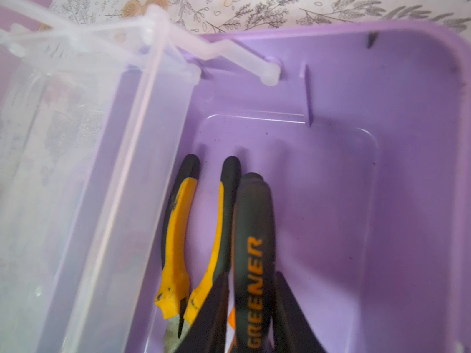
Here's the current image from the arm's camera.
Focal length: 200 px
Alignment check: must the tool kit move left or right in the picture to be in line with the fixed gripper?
right
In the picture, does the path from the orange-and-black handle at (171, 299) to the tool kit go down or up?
up
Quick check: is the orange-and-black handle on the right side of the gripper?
nope
